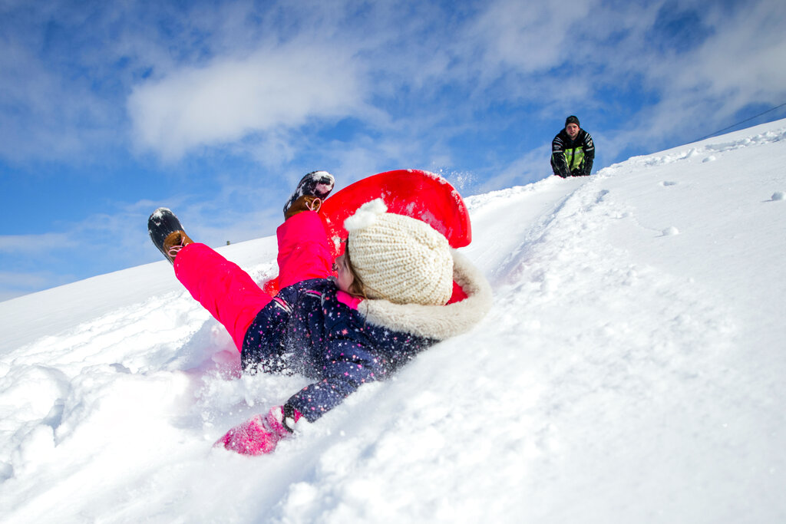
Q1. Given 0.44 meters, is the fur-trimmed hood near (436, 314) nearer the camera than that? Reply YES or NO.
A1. NO

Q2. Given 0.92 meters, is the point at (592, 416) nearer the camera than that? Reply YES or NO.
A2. YES

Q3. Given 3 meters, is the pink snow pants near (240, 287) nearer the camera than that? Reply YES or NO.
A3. YES

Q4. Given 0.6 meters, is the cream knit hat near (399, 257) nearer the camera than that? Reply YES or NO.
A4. NO

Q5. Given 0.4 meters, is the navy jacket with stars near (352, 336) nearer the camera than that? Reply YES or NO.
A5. NO

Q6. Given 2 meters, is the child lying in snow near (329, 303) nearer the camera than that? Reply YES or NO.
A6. YES

